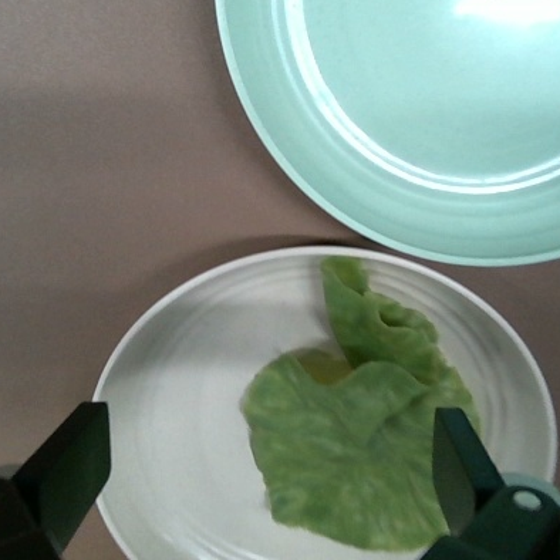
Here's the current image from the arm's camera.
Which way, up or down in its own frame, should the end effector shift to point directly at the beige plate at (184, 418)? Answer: down
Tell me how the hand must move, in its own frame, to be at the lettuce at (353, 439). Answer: 3.0 cm to the right, 3.9 cm down and 7.5 cm forward
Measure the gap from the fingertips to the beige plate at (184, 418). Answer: about 10.0 cm
